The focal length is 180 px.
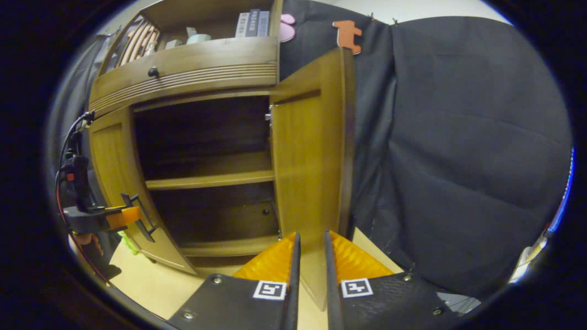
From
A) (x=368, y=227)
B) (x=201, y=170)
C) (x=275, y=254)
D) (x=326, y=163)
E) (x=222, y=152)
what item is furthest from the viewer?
(x=368, y=227)

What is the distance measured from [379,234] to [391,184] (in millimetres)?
494

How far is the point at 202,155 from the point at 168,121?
24.0cm

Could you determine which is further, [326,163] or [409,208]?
[409,208]

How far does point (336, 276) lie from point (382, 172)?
1.141 m

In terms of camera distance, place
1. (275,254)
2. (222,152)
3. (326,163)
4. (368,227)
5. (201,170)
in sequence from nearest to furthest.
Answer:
(275,254)
(326,163)
(201,170)
(222,152)
(368,227)

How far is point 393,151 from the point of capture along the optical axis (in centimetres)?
94.8

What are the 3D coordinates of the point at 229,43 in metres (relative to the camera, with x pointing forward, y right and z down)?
(0.305, -0.162, -0.323)

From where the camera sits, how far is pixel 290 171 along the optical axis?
28.9 cm

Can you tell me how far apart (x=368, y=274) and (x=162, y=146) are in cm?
85.7

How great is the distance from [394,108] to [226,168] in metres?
0.989

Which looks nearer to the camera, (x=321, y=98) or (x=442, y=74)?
(x=321, y=98)

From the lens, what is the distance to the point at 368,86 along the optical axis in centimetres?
86.4

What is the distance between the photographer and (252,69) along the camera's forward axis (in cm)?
34.2

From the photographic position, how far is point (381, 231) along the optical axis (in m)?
1.120

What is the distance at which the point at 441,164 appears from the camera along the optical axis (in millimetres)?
638

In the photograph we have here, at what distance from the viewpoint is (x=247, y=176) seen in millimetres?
464

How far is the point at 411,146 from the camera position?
81.9cm

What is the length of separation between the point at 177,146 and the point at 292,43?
2.739 feet

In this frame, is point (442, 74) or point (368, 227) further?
point (368, 227)

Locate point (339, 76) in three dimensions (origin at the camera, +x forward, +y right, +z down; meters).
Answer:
(0.114, 0.033, -0.075)

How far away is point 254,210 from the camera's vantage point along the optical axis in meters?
0.815

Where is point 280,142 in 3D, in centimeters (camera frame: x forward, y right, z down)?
(32.6, -2.4, -4.7)
